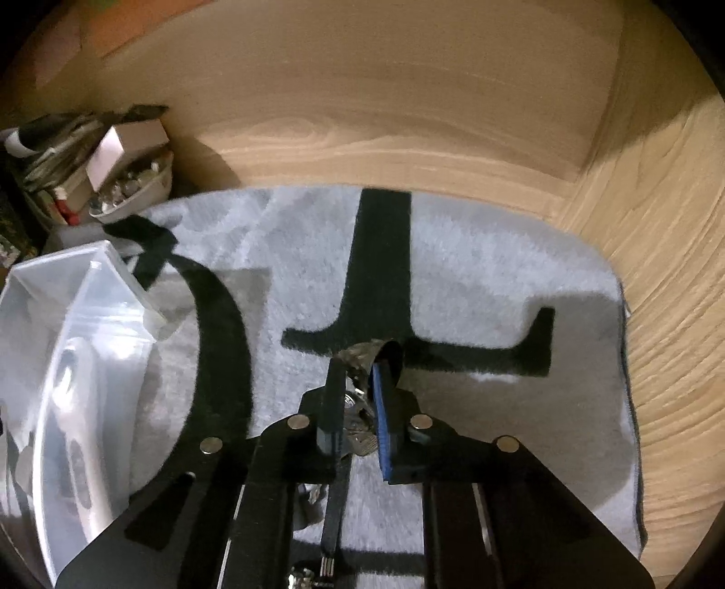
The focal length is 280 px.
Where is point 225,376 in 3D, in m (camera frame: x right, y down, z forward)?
(-0.069, 0.039, 0.133)

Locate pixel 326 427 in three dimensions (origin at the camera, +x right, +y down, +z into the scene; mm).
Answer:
(-8, 35, 74)

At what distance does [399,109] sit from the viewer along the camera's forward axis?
0.186 metres

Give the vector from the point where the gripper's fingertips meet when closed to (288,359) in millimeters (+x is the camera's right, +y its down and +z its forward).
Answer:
(-36, -7, 11)

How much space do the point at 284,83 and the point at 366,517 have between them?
0.292 meters

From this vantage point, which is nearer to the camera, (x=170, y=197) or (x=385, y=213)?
(x=385, y=213)

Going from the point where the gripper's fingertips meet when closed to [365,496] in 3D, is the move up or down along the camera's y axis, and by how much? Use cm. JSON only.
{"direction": "down", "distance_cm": 5.0}

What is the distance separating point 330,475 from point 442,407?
0.263ft

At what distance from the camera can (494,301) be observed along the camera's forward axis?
0.526 ft

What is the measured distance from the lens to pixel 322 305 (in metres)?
0.158

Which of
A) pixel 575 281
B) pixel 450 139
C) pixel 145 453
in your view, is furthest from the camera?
pixel 450 139

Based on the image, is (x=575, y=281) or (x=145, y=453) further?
(x=575, y=281)

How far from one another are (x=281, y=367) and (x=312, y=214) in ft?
0.374

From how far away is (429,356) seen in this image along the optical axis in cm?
14.3

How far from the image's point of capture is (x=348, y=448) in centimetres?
11.4

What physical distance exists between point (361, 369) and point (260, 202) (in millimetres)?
166

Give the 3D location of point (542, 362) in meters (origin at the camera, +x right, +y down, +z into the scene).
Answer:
(0.110, 0.035, 0.137)

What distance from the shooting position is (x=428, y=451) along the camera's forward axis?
6.9cm

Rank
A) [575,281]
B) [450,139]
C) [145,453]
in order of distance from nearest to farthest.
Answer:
[145,453] → [575,281] → [450,139]

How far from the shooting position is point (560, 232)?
180mm

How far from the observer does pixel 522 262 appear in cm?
16.9

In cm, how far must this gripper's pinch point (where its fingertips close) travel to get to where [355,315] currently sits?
4.0

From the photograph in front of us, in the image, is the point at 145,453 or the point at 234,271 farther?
the point at 234,271

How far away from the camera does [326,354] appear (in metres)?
0.143

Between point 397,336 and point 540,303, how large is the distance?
10.3cm

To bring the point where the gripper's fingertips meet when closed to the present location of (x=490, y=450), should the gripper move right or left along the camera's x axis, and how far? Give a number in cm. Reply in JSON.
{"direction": "right", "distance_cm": 3.8}

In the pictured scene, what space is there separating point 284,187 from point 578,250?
246 millimetres
